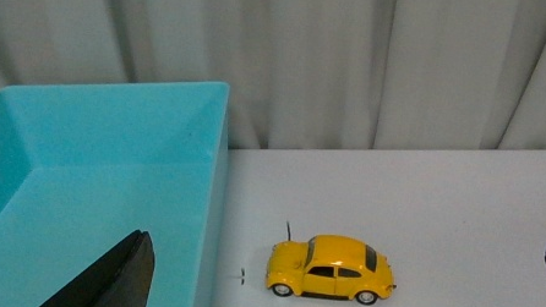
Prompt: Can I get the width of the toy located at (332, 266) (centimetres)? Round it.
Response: 5

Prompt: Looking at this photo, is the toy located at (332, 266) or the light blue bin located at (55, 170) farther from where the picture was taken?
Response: light blue bin

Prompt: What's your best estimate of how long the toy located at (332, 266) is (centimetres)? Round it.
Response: 10

